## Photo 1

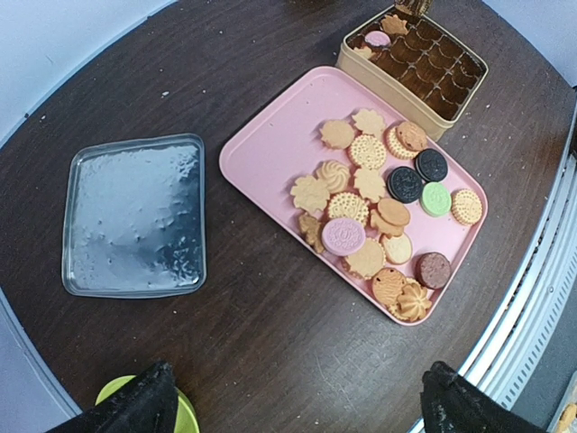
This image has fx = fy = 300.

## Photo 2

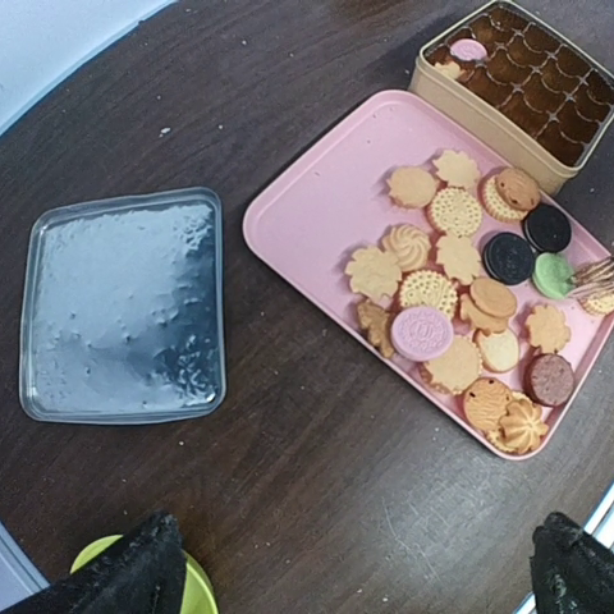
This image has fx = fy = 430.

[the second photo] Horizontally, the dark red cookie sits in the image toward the right.
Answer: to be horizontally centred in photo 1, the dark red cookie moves left.
